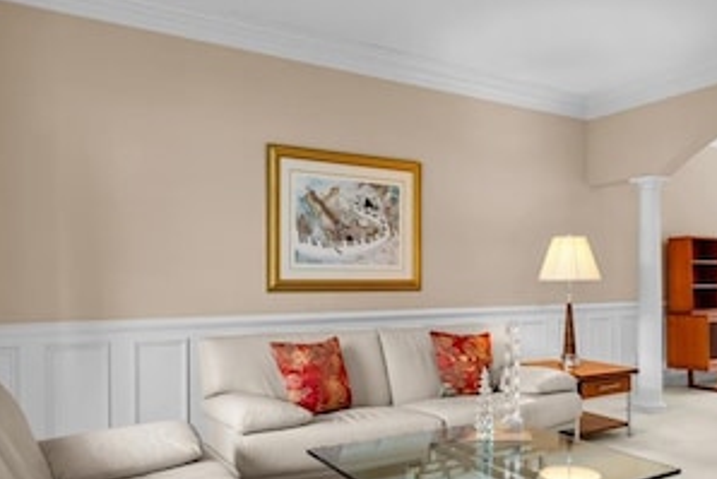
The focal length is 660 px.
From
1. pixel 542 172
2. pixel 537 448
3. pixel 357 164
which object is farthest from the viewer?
pixel 542 172

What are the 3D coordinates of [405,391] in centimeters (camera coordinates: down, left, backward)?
(96, -31, -406)

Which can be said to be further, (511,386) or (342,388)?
(342,388)

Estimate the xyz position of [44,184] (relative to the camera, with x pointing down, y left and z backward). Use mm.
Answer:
(-278, 1648, -3872)

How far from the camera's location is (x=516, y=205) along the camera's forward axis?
5402mm

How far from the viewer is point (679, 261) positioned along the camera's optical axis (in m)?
6.38

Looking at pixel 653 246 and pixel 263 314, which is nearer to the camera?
pixel 263 314

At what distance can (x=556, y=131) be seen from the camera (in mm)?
5675

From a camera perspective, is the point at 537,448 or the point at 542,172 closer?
the point at 537,448

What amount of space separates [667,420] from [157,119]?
4.30m

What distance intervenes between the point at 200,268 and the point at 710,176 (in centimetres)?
575

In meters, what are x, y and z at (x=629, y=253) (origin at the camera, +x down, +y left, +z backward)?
(0.15, -2.64, -6.06)

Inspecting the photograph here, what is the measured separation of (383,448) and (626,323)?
3926 mm

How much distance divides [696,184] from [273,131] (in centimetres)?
495

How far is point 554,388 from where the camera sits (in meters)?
4.00

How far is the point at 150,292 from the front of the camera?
4.07m

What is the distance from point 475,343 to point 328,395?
1153mm

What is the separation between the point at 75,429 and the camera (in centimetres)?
384

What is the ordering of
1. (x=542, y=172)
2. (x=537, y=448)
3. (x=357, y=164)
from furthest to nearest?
(x=542, y=172)
(x=357, y=164)
(x=537, y=448)

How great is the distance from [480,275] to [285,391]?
2045mm

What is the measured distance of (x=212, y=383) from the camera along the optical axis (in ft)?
12.4

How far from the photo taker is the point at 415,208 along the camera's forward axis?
16.0ft

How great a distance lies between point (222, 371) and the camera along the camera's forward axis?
12.4ft
